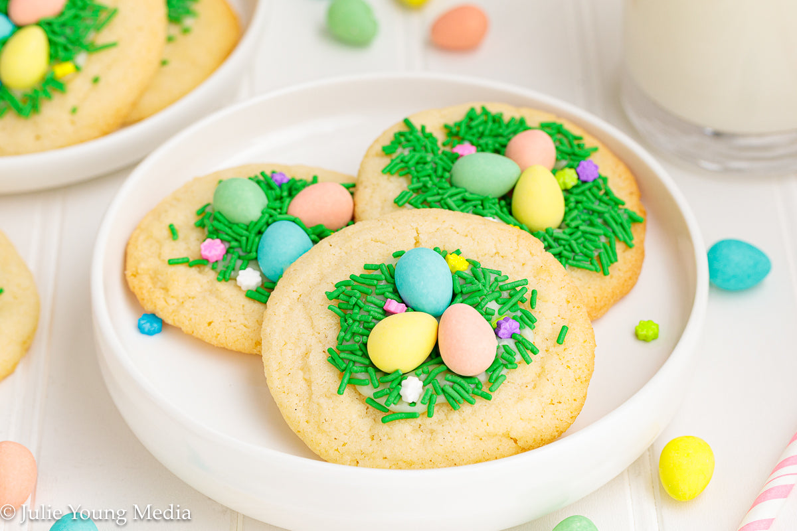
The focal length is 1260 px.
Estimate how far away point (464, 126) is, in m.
0.389
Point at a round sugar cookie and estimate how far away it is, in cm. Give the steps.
Location: (447, 429)
Edge pixels: (263, 348), (593, 352)
Apparent size = sqrt((593 - 263)**2 + (352 - 348)**2) = 330 px
Actual size ~ 8.5 cm
Distance from the camera = focal length * actual size / apparent size = 1260 * 8.5 / 330 = 32.5 cm
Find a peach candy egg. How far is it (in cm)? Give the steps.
Location: (466, 340)
Edge pixels: (453, 304), (477, 374)
Apparent size = sqrt((477 - 453)**2 + (374 - 304)**2) = 74 px
Actual size ~ 1.8 cm
Distance from the camera = focal length * actual size / apparent size = 1260 * 1.8 / 74 = 30.6 cm
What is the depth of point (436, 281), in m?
0.320
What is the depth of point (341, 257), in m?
0.346
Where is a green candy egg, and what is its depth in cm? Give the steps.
Location: (485, 174)
Edge pixels: (451, 172), (519, 175)
Apparent size = sqrt((519 - 451)**2 + (175 - 172)**2) = 68 px
Actual size ~ 2.0 cm
Distance from the camera = focal length * actual size / apparent size = 1260 * 2.0 / 68 = 37.1 cm
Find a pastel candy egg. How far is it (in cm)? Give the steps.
Location: (402, 340)
Edge pixels: (370, 359), (437, 320)
Apparent size = sqrt((437 - 370)**2 + (359 - 320)**2) = 78 px
Actual size ~ 1.9 cm
Distance from the camera = focal length * actual size / apparent size = 1260 * 1.9 / 78 = 30.7 cm
